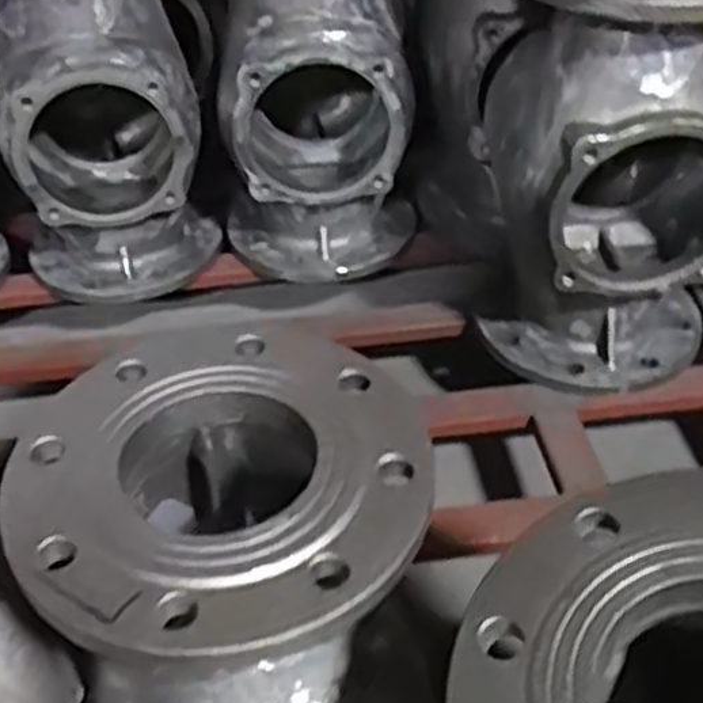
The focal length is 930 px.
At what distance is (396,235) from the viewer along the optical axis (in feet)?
3.428

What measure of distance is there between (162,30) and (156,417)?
53.3 centimetres

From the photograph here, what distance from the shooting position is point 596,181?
92.5 cm

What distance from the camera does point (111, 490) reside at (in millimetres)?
468

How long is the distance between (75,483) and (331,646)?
0.161 metres

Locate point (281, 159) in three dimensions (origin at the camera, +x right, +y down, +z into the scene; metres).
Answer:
(-0.077, -0.211, 1.024)

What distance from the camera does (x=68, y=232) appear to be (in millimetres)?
959

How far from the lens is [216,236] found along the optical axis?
1064 mm

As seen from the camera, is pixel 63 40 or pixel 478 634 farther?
pixel 63 40

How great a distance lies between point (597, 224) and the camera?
85.3 centimetres

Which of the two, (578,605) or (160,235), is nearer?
(578,605)

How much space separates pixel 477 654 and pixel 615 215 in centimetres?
56.3

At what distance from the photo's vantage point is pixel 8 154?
87.8 cm

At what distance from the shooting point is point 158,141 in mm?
993

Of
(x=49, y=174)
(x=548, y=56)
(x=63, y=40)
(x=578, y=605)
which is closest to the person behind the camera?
(x=578, y=605)

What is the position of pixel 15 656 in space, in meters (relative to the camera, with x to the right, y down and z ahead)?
(-0.185, 0.168, 0.512)

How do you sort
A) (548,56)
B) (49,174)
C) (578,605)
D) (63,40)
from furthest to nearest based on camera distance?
(49,174), (63,40), (548,56), (578,605)

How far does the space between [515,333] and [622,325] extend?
10.0 centimetres

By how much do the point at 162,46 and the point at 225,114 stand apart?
0.089m

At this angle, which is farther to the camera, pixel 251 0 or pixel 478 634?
pixel 251 0

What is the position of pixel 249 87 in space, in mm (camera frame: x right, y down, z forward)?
(-95, -245, 863)

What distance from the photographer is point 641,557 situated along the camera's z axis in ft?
1.325
